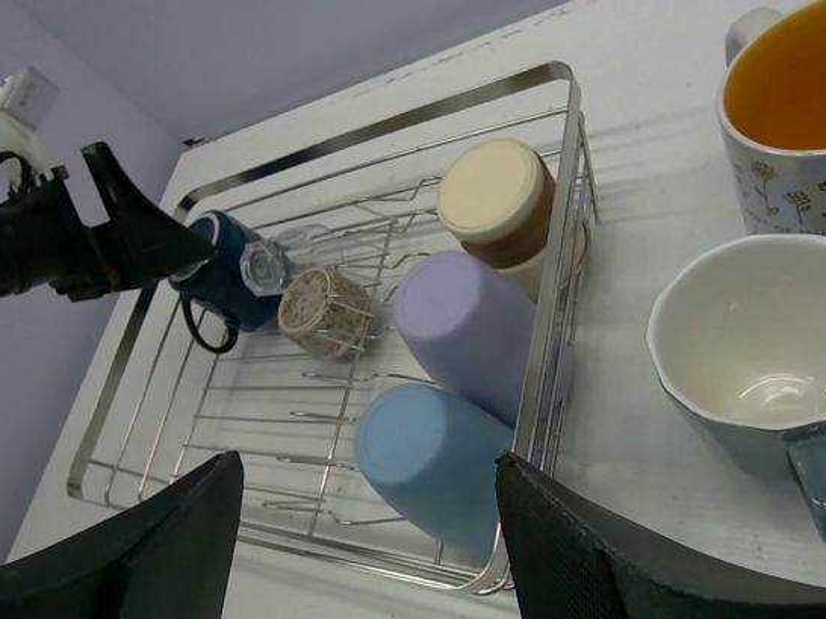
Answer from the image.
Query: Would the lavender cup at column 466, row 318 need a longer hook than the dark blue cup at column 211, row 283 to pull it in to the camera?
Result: no
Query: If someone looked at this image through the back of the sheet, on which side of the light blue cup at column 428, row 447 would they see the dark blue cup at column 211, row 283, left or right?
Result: right
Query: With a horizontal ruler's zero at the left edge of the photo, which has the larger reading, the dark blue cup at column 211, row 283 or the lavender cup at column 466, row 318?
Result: the lavender cup
